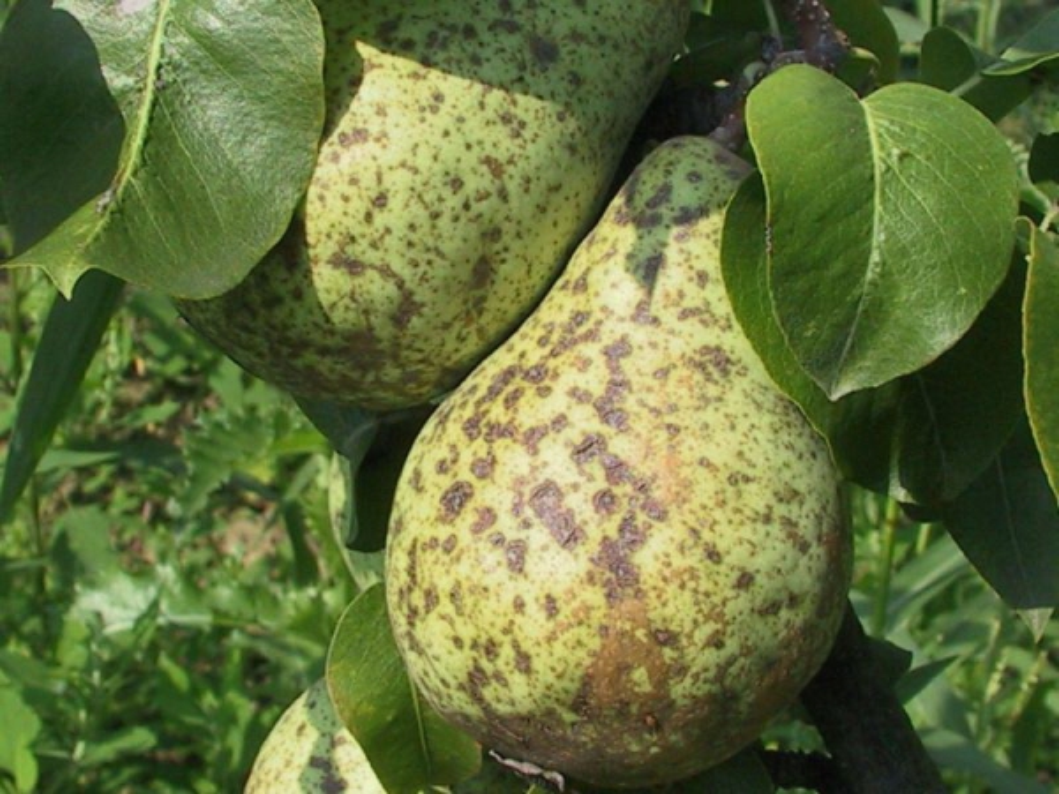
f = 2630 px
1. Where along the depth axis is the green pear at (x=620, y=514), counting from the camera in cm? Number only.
37.1
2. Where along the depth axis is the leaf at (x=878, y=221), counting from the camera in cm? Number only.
36.0
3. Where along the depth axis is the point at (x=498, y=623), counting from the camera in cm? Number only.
37.7
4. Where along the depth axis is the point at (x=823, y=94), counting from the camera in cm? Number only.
36.7
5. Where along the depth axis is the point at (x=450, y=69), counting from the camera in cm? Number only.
38.3
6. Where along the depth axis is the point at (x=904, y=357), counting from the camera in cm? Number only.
35.7
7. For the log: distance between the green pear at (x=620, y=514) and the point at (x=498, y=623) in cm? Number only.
2.4
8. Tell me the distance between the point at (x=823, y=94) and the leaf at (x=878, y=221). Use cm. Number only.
2.1
